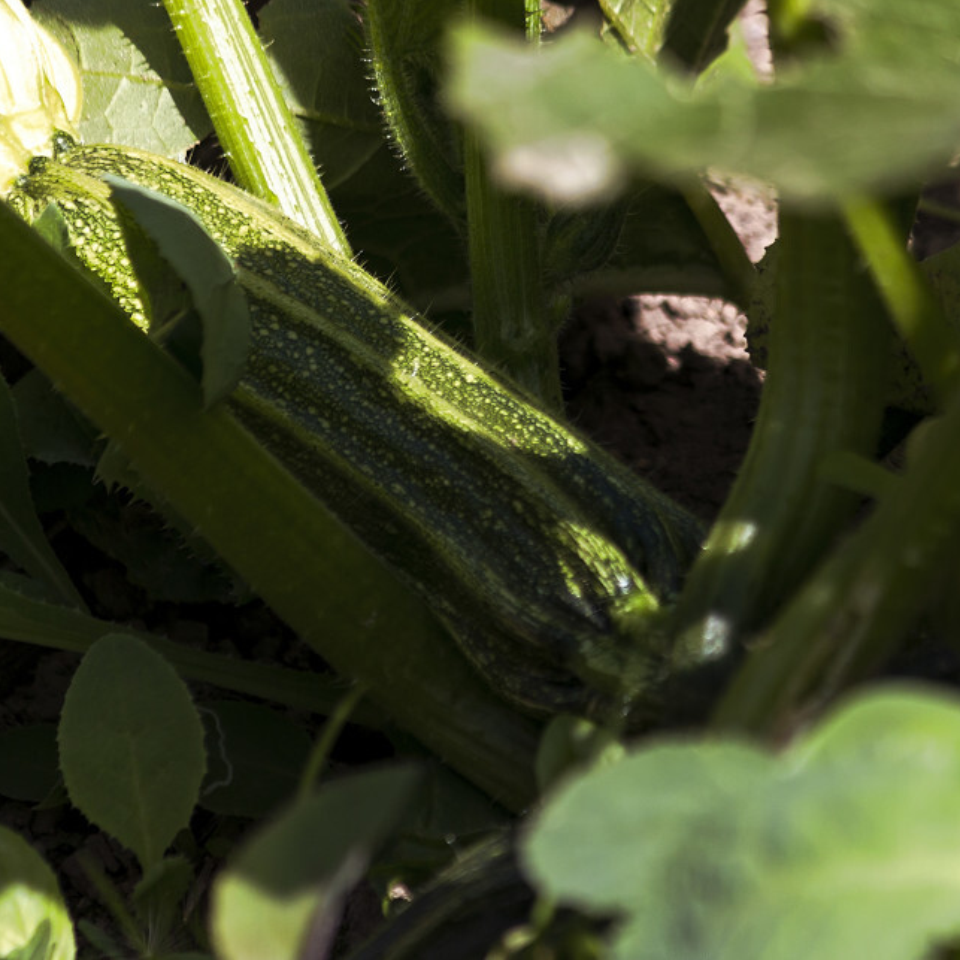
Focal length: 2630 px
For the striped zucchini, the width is 45 millimeters.
